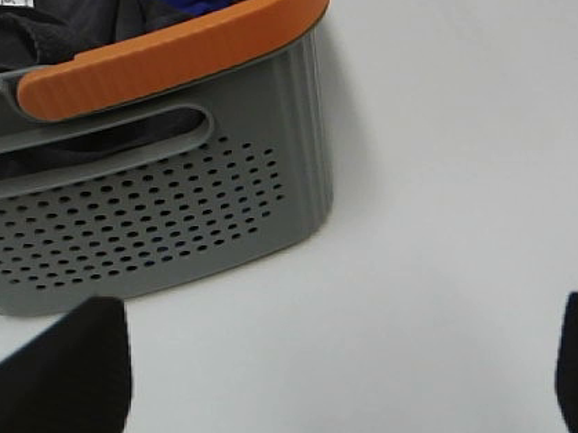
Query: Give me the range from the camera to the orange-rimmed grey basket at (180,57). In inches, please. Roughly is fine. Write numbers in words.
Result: Eleven inches
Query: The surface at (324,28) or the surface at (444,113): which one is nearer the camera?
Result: The surface at (444,113)
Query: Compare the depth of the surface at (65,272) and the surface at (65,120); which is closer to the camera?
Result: The surface at (65,120)
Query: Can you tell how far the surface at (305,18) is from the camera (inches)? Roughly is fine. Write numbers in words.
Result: Twelve inches
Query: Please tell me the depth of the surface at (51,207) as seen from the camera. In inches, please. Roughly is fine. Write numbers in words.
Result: Fourteen inches
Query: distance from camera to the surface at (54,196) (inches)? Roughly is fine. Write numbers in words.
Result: Thirteen inches
